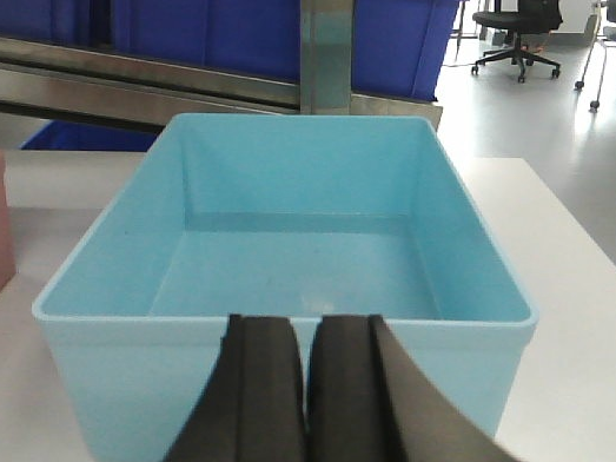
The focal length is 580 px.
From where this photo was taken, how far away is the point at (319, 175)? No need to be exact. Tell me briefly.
About 563 millimeters.
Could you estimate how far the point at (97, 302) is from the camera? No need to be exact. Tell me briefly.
Estimated at 350 millimeters.
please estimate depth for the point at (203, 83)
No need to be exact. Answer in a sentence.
It's roughly 757 millimeters from the lens.
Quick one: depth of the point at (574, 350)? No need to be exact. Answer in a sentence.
The camera is 424 millimeters from the point at (574, 350).
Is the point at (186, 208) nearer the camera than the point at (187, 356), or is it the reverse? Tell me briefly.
The point at (187, 356).
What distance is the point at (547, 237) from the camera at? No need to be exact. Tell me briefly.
Close to 562 millimeters.
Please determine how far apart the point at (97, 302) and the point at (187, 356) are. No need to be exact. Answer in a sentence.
My estimate is 92 millimeters.
